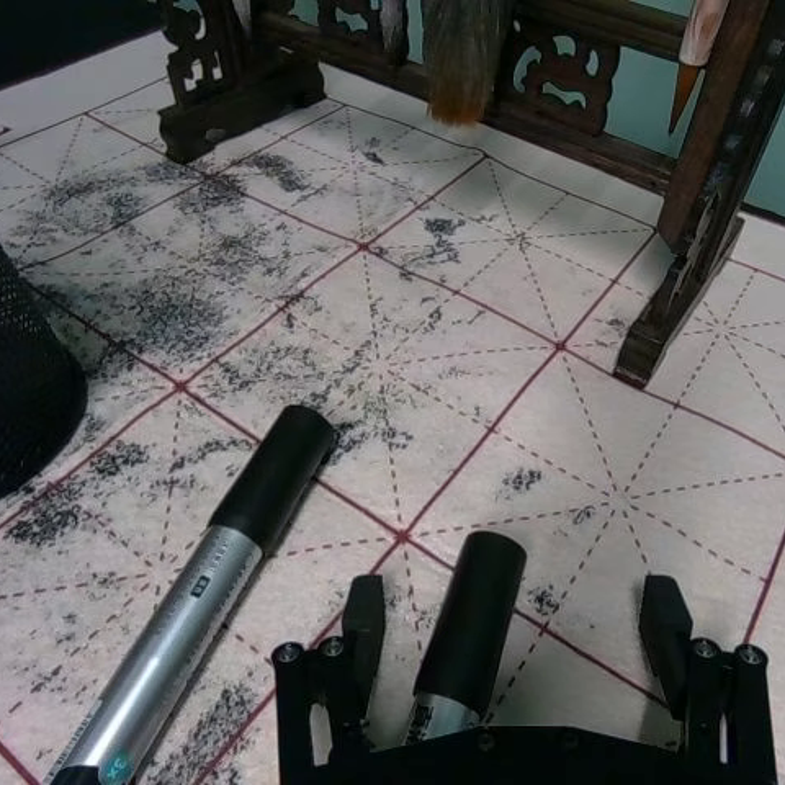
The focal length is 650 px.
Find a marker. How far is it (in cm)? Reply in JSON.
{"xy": [112, 743], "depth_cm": 14.3}
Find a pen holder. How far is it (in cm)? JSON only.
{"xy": [23, 380], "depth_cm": 19.2}
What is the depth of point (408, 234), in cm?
29.4
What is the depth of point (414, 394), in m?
0.23
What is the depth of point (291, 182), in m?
0.32
